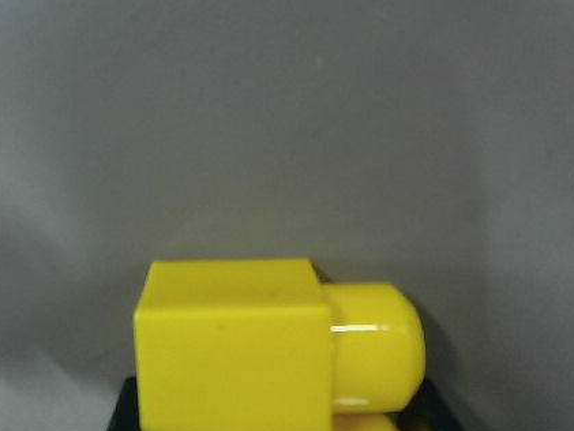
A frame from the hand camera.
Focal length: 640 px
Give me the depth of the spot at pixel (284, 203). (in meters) Roughly 0.160 meters from the viewpoint.
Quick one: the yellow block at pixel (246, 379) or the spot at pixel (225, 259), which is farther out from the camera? The spot at pixel (225, 259) sits farther back.
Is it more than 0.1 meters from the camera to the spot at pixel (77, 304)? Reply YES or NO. YES.
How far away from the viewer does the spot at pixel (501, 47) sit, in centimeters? I'd estimate 15.2 centimeters.
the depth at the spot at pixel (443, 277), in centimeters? 17.0 centimeters, roughly.
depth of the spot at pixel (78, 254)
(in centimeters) Looks like 16.1 centimeters.
